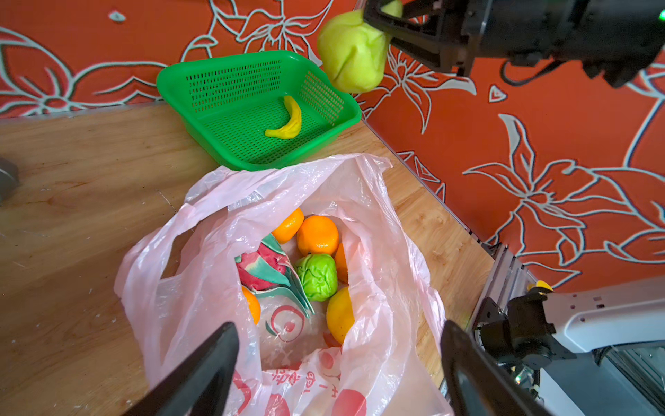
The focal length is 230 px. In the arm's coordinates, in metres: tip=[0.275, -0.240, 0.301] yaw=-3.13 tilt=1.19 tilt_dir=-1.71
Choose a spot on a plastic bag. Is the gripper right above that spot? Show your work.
Plastic bag: pixel (378, 252)
Spot straight below the gripper: (266, 379)
Offset right in the image ≈ 0.149 m
Offset up in the image ≈ 0.160 m
Image right, in the arm's axes = (cos(yaw), sin(yaw)) = (cos(-3.13), sin(-3.13)) = (-1.000, -0.012)
Image up, in the arm's axes = (-sin(yaw), cos(yaw)) = (0.012, -1.000)
Move = offset right × image right + offset up × image up = 0.149 × (-1.000, -0.012) + 0.160 × (0.012, -1.000) = (-0.147, -0.162) m
Goal = tip + move = (0.275, -0.240) + (-0.147, -0.162) = (0.128, -0.402) m
Length of the move = √((-0.147)² + (-0.162)²) = 0.219 m
Lined up (within 0.02 m)? 0.219 ≥ 0.02, so no
